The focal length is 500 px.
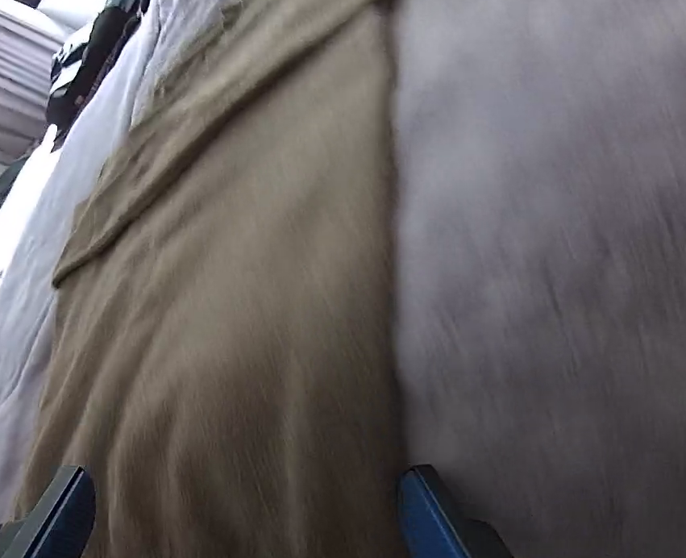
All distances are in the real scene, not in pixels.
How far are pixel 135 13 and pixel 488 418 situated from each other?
1125mm

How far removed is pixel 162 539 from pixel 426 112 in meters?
0.188

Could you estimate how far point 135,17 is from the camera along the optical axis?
35.57 inches

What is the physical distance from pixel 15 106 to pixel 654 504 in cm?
253.9

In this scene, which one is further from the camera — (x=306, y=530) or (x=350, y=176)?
(x=350, y=176)

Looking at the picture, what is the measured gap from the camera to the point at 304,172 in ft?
0.674

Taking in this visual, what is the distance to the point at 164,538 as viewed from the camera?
0.166m

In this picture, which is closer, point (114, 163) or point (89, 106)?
point (114, 163)

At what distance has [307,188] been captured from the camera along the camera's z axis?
7.56 inches

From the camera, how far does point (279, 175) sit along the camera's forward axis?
225 millimetres

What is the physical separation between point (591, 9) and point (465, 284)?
95 mm

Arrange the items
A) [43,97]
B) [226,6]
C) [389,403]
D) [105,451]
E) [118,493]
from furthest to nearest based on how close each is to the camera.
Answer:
[43,97] > [226,6] > [105,451] > [118,493] > [389,403]

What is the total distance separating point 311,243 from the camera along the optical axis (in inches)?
6.53

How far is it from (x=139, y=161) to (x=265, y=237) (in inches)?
12.15

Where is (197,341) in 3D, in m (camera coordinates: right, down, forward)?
(-0.057, 0.024, 0.189)

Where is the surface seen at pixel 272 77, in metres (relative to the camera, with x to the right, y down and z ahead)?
(-0.040, -0.128, 0.294)

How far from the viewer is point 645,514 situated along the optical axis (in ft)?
0.283

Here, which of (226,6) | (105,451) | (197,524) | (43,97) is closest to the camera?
(197,524)

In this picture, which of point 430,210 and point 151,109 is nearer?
point 430,210

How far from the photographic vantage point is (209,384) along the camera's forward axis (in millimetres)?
165

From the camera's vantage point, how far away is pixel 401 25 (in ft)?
0.714

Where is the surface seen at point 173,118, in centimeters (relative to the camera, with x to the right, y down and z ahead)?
(-14.3, -14.6, 40.6)

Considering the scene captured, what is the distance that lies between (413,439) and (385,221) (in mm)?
65
